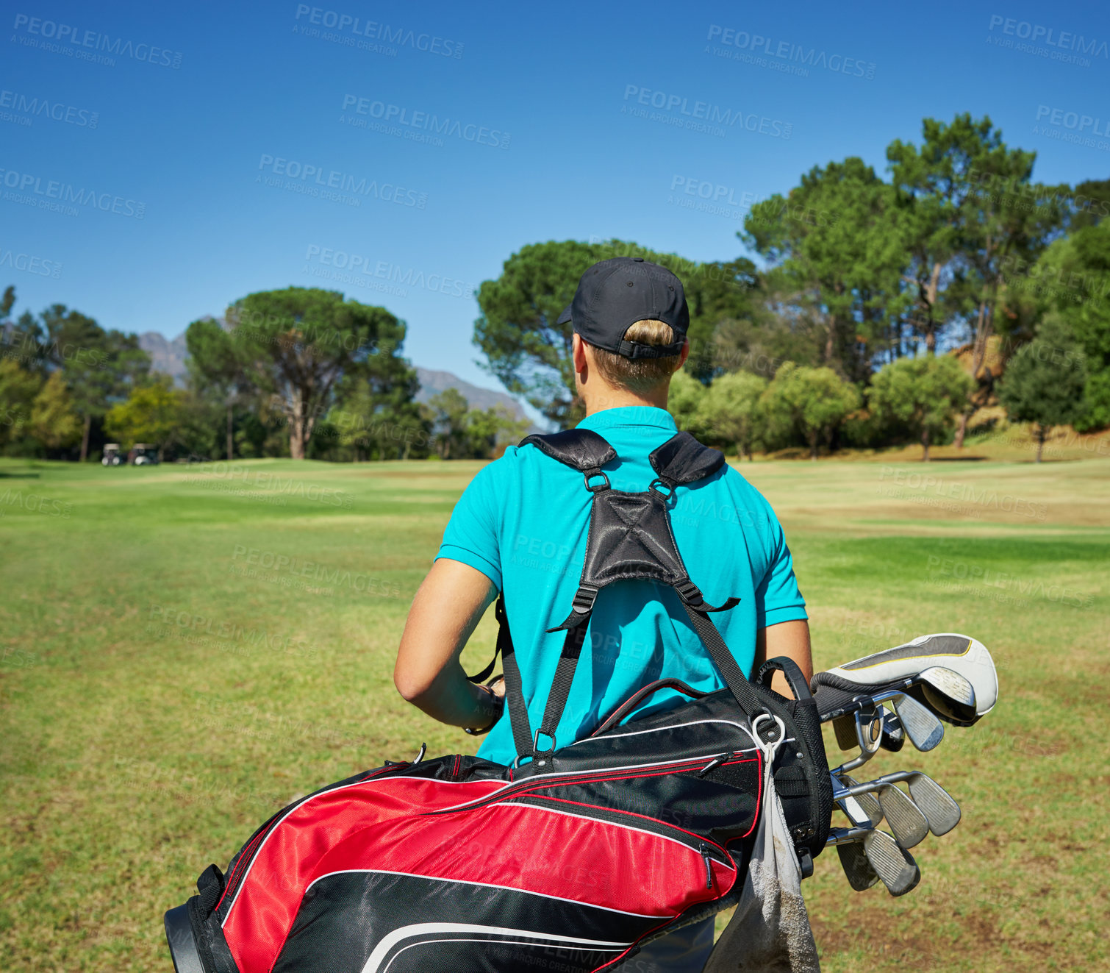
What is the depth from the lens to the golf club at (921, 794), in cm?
178.6
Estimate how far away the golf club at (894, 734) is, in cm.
178.4
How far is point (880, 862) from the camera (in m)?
1.779
